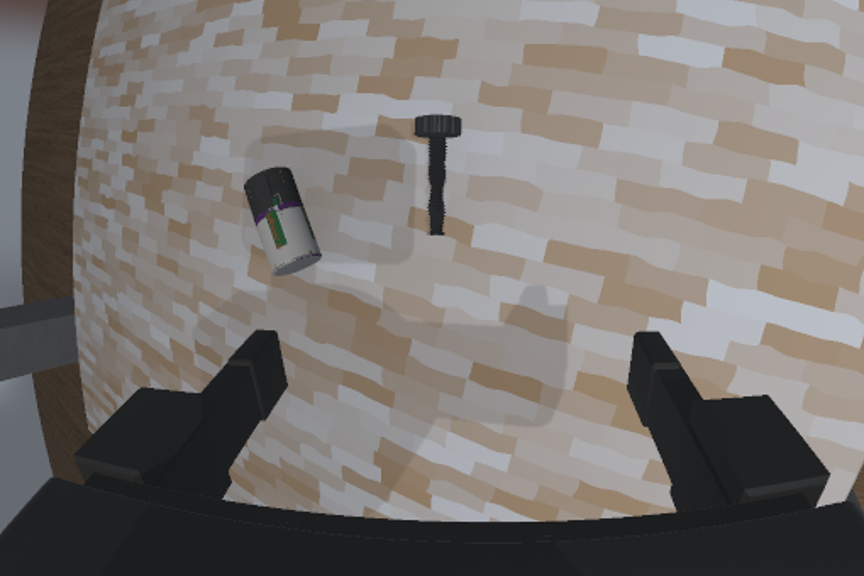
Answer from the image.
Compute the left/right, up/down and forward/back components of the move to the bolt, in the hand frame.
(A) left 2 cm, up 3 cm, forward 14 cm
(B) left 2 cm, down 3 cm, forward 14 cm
(A) left 2 cm, up 3 cm, forward 14 cm
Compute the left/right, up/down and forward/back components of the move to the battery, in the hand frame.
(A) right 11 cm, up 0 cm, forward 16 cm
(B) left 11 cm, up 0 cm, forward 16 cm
(B) left 11 cm, up 0 cm, forward 16 cm
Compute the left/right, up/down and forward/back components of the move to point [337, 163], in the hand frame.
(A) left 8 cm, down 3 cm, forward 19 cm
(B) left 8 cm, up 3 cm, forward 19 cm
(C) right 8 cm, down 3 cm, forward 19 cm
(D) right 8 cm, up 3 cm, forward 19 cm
(B) left 8 cm, up 3 cm, forward 19 cm
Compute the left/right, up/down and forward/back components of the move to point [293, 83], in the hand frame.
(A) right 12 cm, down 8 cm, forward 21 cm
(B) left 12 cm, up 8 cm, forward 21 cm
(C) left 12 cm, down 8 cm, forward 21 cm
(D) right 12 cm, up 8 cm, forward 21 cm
(B) left 12 cm, up 8 cm, forward 21 cm
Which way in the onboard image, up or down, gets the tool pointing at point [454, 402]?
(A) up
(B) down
(B) down
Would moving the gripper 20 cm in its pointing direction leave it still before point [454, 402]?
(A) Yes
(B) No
(B) No
